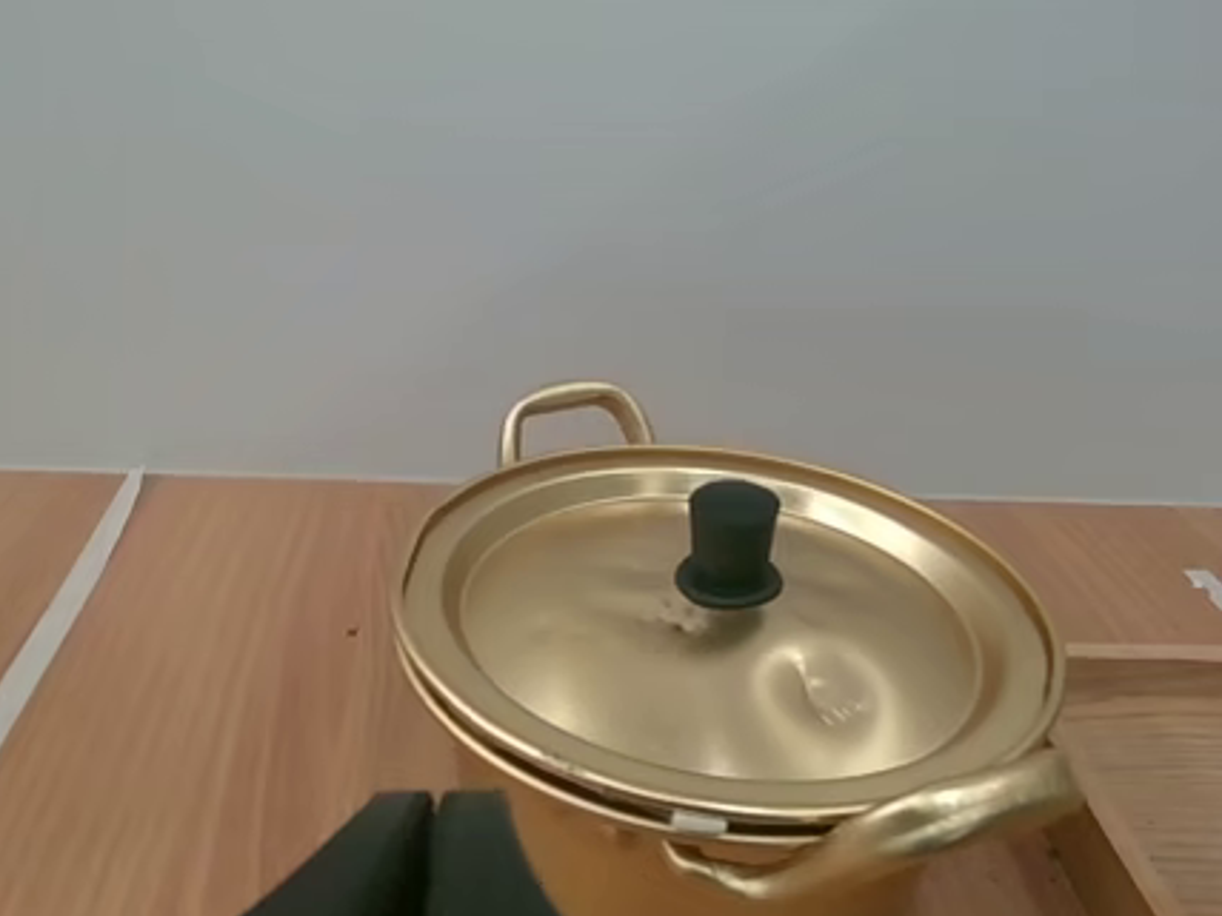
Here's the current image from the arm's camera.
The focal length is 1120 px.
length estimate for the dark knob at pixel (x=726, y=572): 3.2 centimeters.
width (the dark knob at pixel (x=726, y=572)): 2.0 centimeters.
